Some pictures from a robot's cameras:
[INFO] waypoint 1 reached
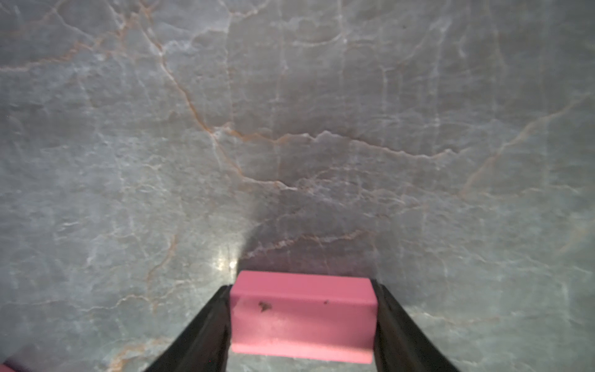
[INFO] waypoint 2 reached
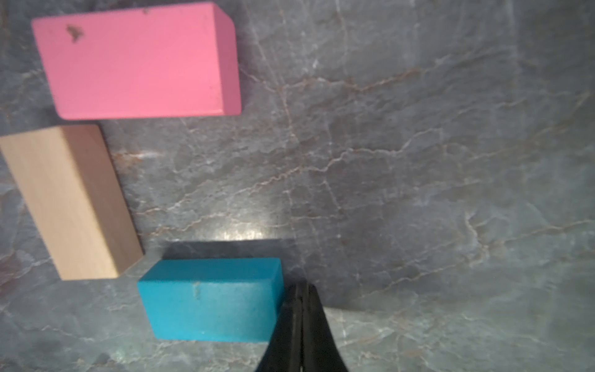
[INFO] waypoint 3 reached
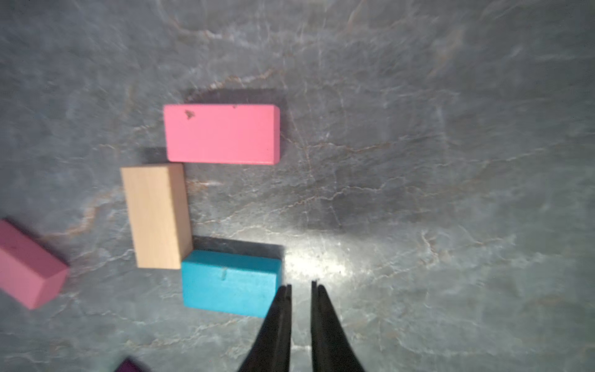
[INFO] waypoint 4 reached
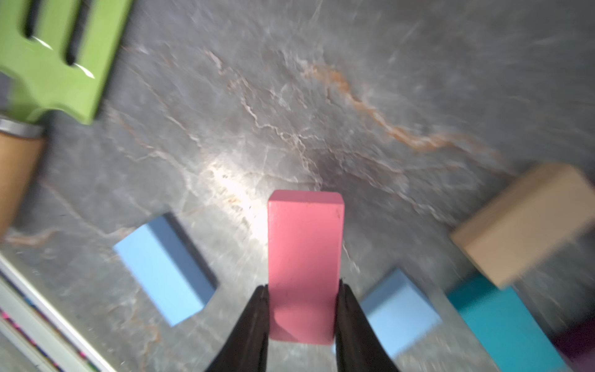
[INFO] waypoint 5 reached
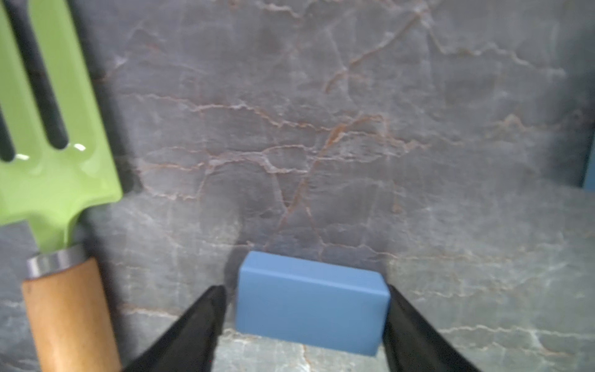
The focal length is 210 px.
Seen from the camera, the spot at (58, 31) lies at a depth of 3 inches.
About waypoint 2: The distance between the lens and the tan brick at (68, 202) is 3 inches.
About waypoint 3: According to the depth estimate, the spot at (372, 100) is 4 inches from the camera.
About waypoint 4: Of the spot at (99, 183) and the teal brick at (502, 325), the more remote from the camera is the spot at (99, 183).
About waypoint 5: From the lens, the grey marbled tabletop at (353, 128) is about 3 inches away.
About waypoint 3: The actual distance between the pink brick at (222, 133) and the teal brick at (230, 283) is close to 3 inches.
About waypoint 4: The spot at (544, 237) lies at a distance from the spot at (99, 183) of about 10 inches.
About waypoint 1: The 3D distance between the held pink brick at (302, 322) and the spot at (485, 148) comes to 4 inches.
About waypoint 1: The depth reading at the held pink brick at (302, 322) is 3 inches.
